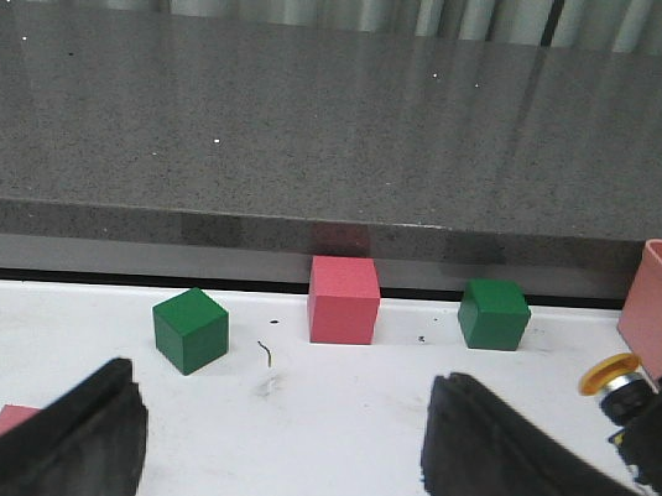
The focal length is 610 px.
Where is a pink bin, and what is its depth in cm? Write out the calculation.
Location: (656, 324)
Edges: (655, 240), (655, 379)
Size in the image = 379 − 240 = 139 px
True size ≈ 12.9 cm
Depth = focal length × true size / size in the image = 610 × 12.9 / 139 = 56.6 cm
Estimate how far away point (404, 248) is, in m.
0.599
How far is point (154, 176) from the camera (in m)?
0.618
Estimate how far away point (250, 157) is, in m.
0.668
